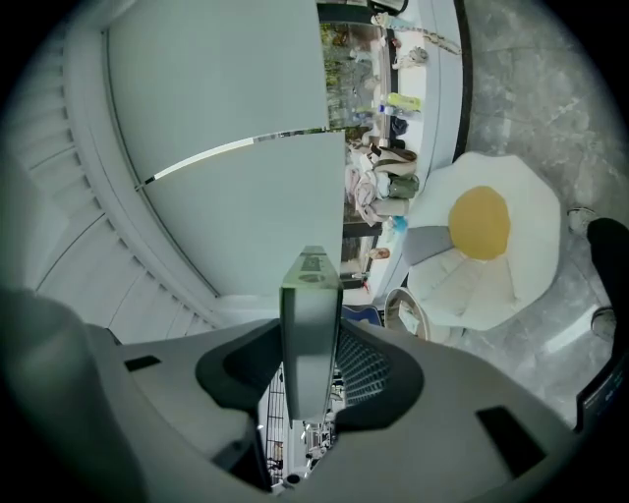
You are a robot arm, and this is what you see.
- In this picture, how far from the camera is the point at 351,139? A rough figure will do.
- 45in.
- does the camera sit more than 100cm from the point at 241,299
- Yes.
